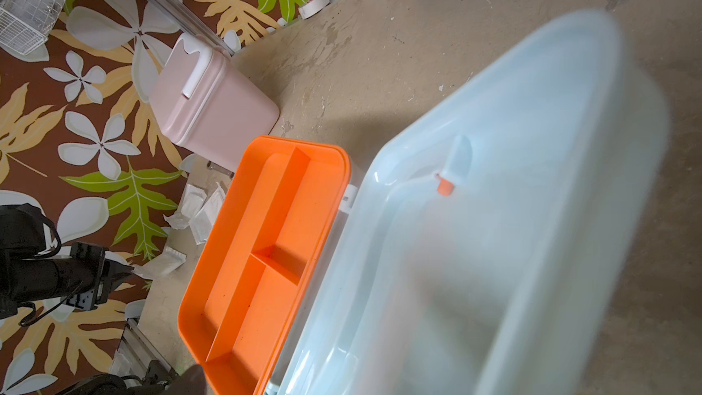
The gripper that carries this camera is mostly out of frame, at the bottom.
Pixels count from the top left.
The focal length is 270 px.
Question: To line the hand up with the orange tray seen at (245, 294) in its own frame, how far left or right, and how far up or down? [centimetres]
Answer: Shift 8.3 cm to the left and 10.1 cm down.

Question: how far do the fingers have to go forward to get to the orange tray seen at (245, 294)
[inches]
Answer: The orange tray seen at (245, 294): 6.3 in.

